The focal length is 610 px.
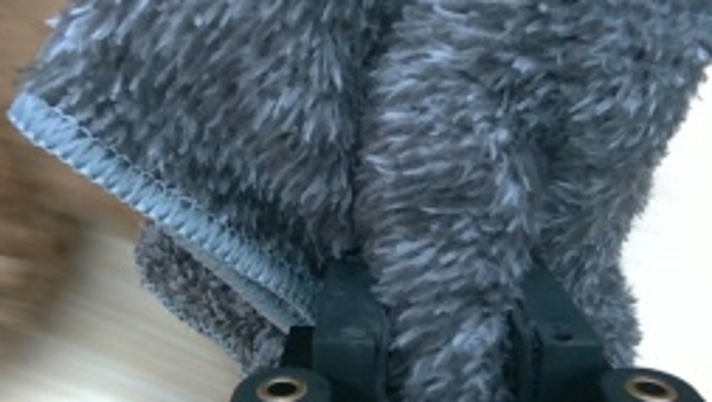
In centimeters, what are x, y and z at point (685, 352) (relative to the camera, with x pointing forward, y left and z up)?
(21.6, -12.1, -5.6)

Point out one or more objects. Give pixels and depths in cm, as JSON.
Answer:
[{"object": "grey garment", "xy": [401, 99], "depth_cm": 8.8}]

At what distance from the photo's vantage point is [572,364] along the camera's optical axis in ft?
0.245

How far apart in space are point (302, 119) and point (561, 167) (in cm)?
4.0

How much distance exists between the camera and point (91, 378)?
18.7cm

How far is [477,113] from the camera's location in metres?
0.087

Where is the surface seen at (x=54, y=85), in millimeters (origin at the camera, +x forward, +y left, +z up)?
(86, 41, 16)

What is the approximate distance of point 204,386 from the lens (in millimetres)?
189

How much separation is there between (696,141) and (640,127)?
208mm

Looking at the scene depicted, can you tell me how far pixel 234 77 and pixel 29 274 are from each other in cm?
13.3

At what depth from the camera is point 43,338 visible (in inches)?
7.51

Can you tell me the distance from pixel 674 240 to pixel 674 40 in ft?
0.574

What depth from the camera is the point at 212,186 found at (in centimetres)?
9.3

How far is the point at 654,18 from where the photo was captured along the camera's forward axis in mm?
89

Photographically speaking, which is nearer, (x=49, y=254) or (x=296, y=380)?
(x=296, y=380)

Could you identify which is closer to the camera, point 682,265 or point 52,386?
point 52,386

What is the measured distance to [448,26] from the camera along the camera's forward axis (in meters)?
0.088

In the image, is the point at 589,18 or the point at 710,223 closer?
the point at 589,18
